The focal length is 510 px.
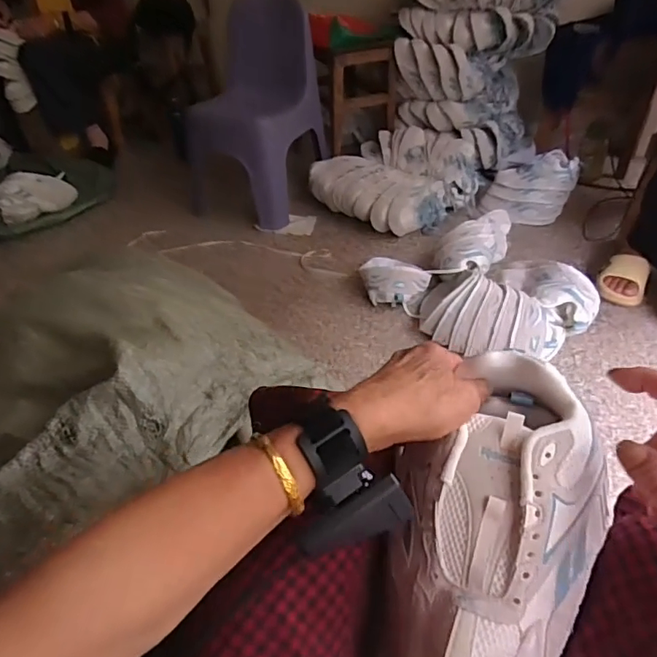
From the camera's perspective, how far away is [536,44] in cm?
157.4

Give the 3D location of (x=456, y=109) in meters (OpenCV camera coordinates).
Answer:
(0.413, -0.707, 1.631)

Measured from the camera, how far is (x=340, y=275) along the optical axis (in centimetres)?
136.0

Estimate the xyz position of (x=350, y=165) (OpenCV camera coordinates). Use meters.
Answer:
(0.068, -0.508, 1.572)

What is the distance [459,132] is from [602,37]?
463 mm

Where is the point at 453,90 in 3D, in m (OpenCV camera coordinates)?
(0.395, -0.750, 1.595)

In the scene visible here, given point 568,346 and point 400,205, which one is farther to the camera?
point 400,205

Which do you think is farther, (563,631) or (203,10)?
(203,10)

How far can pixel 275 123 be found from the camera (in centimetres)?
143.6

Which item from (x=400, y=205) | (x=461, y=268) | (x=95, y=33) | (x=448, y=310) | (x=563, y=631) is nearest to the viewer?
(x=563, y=631)

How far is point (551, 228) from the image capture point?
1.471 metres

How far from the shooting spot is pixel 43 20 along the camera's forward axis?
1.780 meters

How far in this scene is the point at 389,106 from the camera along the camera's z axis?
1.710 meters

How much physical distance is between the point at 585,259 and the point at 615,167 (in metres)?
0.472

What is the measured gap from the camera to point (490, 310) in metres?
1.024

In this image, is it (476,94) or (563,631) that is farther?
(476,94)

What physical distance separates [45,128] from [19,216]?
507 mm

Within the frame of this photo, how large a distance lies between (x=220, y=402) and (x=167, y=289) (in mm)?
212

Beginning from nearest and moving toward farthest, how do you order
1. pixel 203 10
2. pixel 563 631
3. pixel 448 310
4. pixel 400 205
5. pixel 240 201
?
pixel 563 631, pixel 448 310, pixel 400 205, pixel 240 201, pixel 203 10

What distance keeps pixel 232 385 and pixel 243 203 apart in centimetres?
97.8

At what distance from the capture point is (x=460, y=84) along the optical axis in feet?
5.168

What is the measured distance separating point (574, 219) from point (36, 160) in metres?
1.913

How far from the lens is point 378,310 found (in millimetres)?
1233
